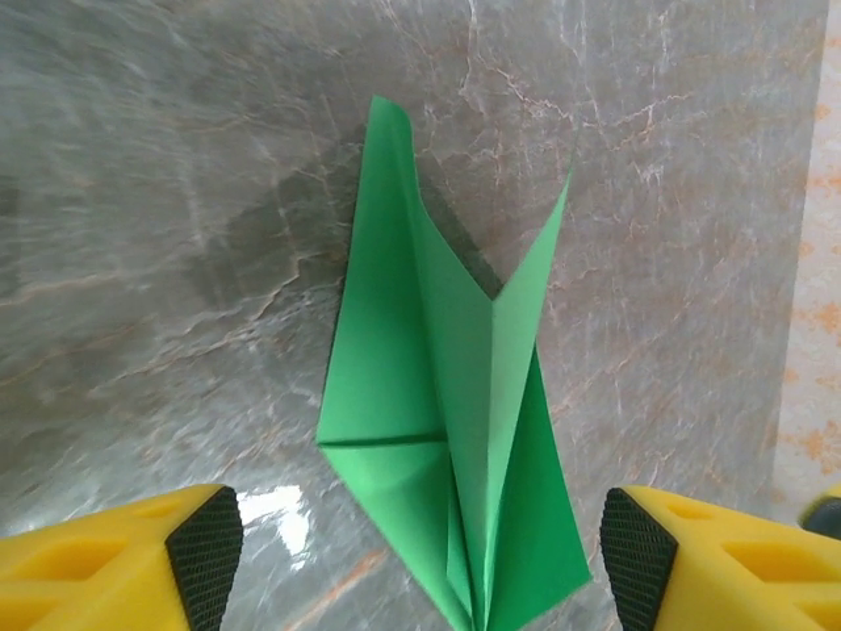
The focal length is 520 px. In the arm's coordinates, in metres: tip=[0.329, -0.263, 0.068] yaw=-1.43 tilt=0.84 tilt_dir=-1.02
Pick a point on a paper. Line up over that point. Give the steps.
Paper: pixel (436, 437)
Where the gripper would land: (271, 432)
Error right in the picture ≈ 0.058 m
Error up in the picture ≈ -0.017 m
Picture right, in the arm's axes = (cos(yaw), sin(yaw)) = (cos(-1.43), sin(-1.43)) = (0.140, -0.990)
Picture up, in the arm's axes = (-sin(yaw), cos(yaw)) = (0.990, 0.140)
Move = error right × picture right + error up × picture up = 0.058 × (0.140, -0.990) + (-0.017) × (0.990, 0.140) = (-0.009, -0.060) m
New position = tip + move = (0.329, -0.263) + (-0.009, -0.060) = (0.320, -0.323) m
Length of the move = √((-0.009)² + (-0.060)²) = 0.061 m
Lined up to begin with (within 0.02 m)? 0.061 ≥ 0.02, so no
